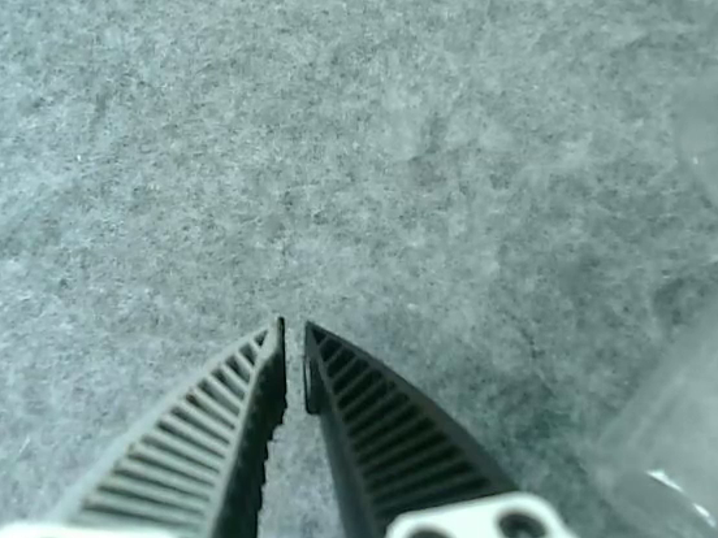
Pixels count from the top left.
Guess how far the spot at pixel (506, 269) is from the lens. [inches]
6.2
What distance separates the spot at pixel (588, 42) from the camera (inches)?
6.9
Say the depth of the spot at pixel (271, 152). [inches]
6.7
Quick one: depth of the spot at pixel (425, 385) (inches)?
5.9
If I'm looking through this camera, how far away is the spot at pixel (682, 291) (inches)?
6.1
